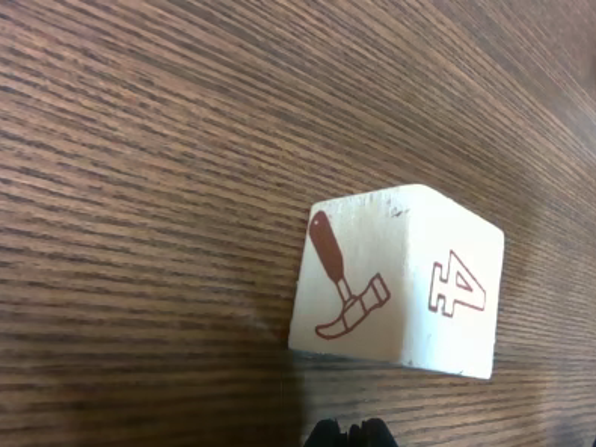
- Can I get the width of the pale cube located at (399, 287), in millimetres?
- 39 millimeters
